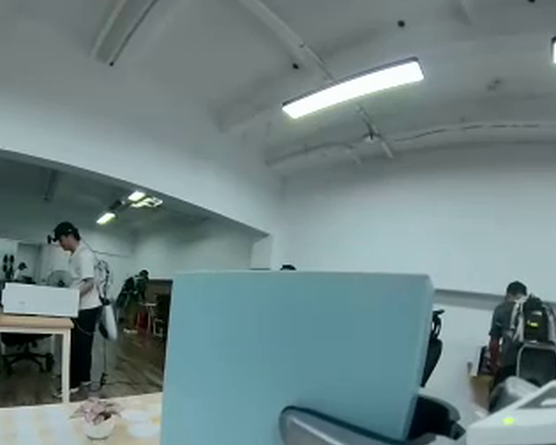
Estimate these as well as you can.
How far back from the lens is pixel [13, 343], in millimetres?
approx. 1836 millimetres

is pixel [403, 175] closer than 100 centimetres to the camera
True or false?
false

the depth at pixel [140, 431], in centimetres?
approx. 36.3 centimetres

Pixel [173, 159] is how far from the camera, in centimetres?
approx. 289.7 centimetres

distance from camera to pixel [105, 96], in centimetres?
approx. 238.8 centimetres

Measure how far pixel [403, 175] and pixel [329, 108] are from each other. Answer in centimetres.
approx. 110.9 centimetres

